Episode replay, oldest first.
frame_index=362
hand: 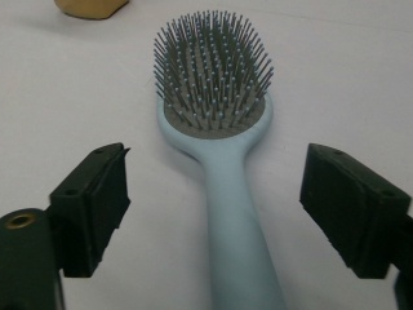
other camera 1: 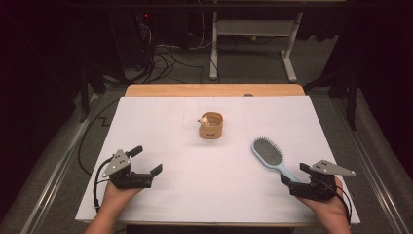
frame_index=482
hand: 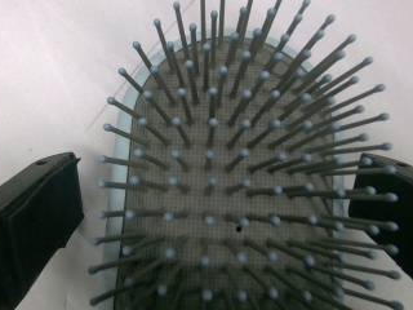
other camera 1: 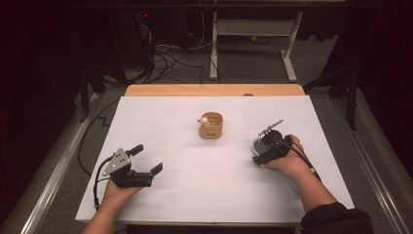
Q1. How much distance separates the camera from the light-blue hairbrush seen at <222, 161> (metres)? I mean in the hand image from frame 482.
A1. about 0.079 meters

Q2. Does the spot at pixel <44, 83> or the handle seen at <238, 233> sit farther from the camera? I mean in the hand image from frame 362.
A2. the spot at pixel <44, 83>

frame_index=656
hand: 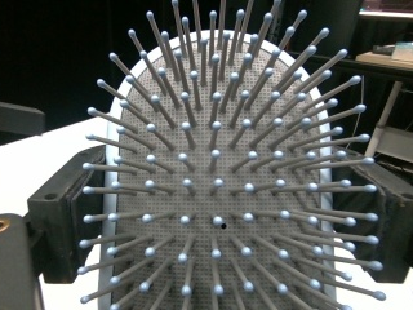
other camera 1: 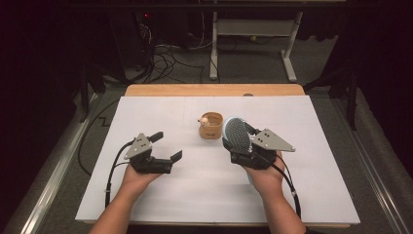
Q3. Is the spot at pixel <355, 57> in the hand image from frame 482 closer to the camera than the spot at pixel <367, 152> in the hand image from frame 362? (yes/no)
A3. yes

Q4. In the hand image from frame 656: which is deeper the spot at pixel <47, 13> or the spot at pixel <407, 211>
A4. the spot at pixel <47, 13>

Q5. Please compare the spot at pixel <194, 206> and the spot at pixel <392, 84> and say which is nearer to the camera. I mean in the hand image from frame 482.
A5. the spot at pixel <194, 206>

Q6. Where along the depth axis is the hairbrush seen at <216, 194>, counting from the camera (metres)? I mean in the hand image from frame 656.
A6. about 0.081 meters

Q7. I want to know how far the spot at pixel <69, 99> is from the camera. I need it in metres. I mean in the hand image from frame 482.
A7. about 0.098 meters

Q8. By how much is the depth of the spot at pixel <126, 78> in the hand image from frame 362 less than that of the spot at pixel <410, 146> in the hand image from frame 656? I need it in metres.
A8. 1.218 meters

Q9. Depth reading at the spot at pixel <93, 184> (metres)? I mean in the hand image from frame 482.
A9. about 0.096 meters

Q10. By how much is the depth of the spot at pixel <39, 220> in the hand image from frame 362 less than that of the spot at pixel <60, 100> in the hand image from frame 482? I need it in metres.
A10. 0.033 meters

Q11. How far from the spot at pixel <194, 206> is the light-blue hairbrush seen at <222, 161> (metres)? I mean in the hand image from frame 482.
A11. about 0.015 meters

